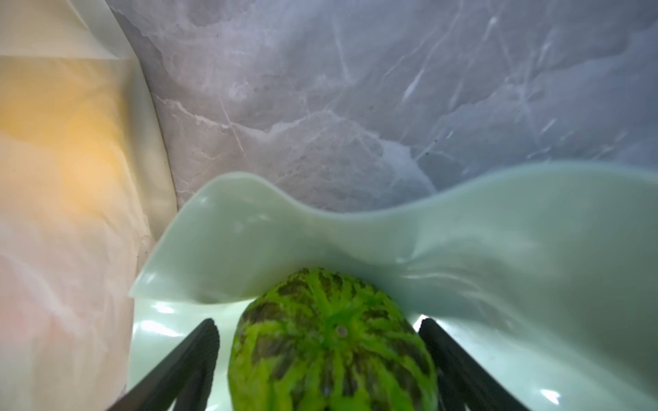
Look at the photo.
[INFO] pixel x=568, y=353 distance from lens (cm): 8.0
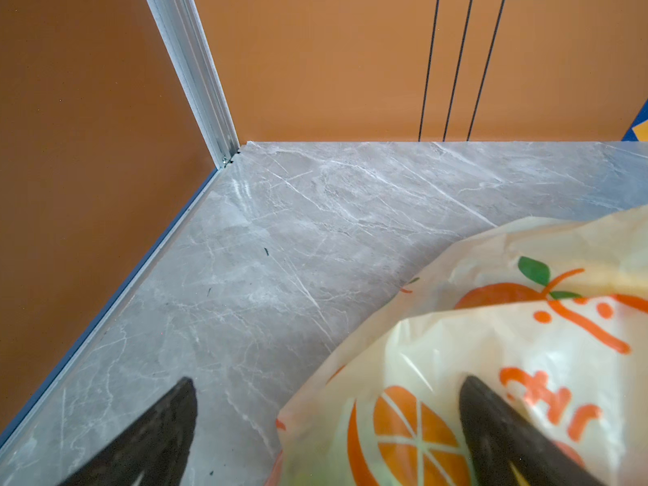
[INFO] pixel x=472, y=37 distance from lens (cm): 33.7
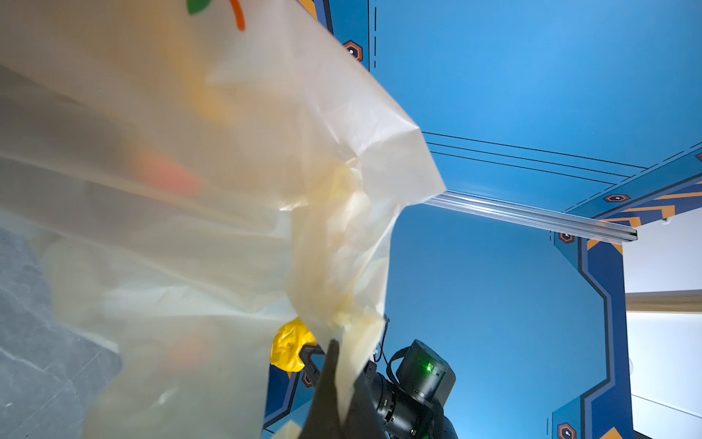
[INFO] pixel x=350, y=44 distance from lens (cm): 44.4
